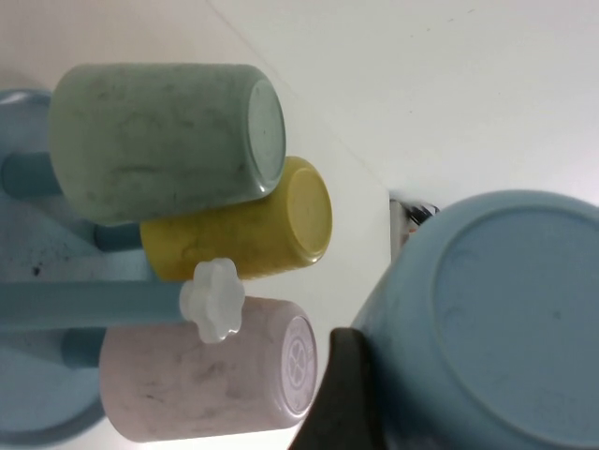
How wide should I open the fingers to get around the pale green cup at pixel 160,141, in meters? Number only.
0.07

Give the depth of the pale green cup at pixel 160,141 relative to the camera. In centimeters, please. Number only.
23

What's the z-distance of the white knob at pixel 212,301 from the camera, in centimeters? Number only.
21

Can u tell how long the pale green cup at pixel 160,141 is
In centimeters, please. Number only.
10

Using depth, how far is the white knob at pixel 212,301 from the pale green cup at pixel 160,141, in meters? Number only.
0.07

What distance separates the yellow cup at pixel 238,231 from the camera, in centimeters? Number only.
28

